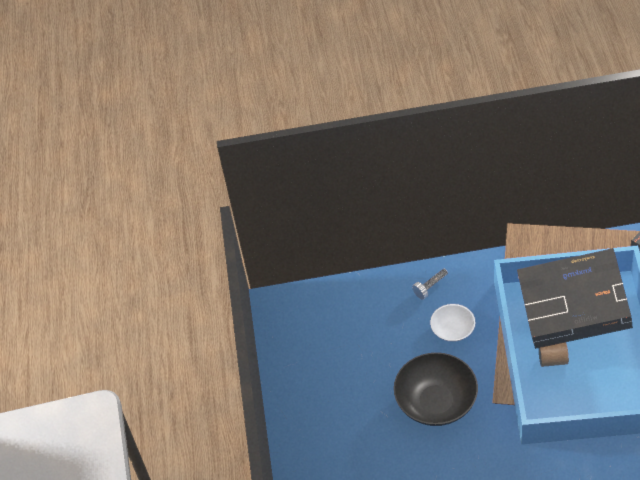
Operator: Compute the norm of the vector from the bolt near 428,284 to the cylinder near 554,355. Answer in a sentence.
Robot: It's about 0.32 m.
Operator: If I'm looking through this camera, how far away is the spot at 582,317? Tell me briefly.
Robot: Somewhere near 2.56 m.
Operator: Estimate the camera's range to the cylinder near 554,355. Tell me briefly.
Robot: Approximately 2.61 m.
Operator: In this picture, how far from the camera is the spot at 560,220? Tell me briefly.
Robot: Around 3.28 m.
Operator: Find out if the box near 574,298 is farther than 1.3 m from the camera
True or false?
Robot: true
